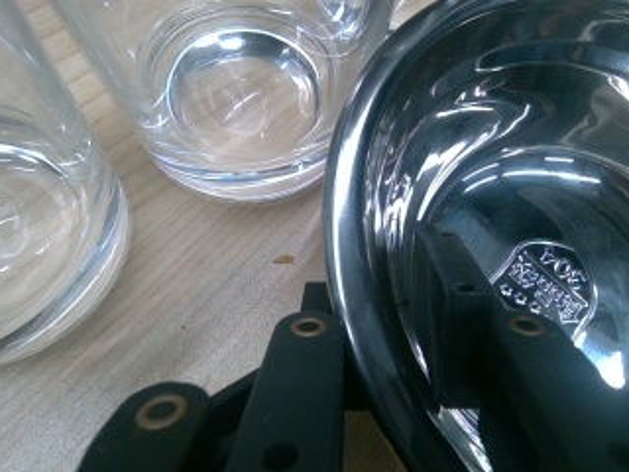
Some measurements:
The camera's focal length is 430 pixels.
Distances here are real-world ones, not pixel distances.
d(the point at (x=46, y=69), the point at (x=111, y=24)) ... 29 millimeters
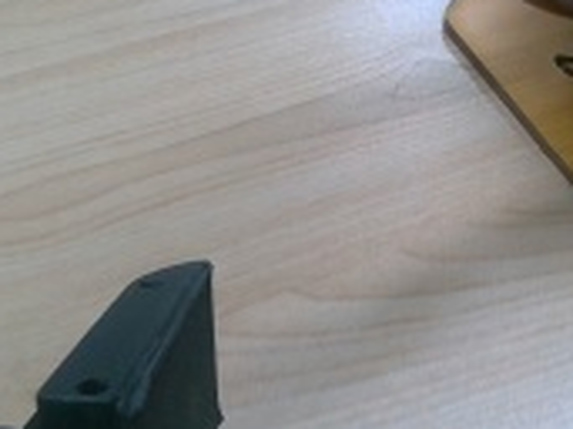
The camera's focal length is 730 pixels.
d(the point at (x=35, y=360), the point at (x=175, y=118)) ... 80 millimeters
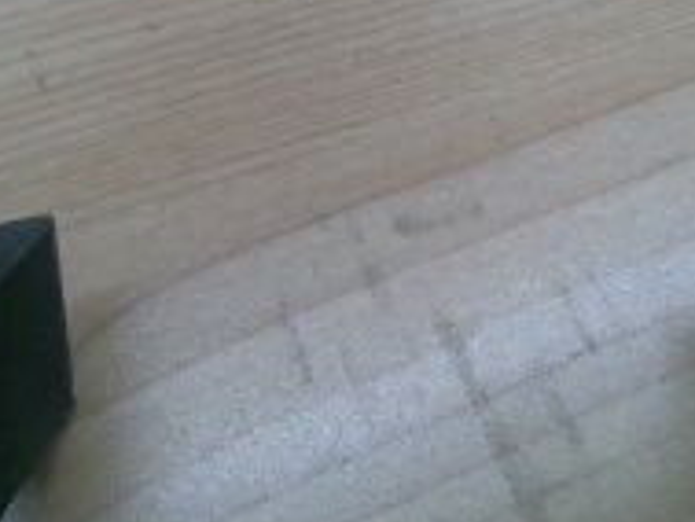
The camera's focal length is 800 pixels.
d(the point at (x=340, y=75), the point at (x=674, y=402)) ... 65 millimeters
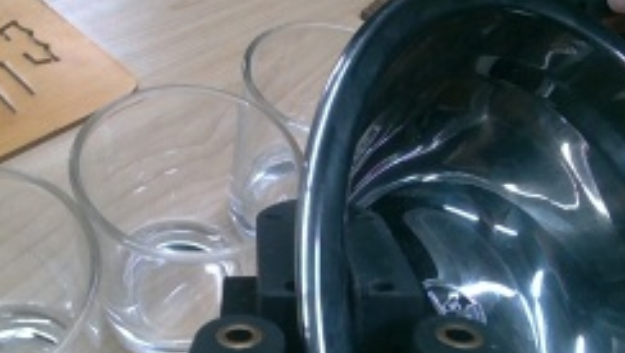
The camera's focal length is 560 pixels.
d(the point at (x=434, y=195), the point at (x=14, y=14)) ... 287 millimeters
